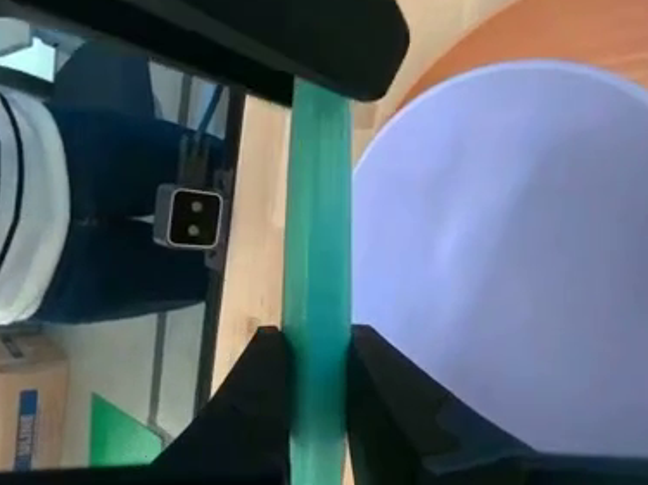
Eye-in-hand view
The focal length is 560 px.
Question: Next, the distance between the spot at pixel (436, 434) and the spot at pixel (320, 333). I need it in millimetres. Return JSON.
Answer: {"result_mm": 33}

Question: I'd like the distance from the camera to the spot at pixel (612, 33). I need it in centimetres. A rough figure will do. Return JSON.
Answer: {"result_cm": 24}

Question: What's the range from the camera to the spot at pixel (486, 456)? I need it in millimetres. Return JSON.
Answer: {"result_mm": 63}

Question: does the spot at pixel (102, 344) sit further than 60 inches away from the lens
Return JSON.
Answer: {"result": true}

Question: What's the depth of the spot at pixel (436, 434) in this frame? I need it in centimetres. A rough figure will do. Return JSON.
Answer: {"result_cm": 7}

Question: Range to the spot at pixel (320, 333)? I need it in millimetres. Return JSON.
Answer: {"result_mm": 97}

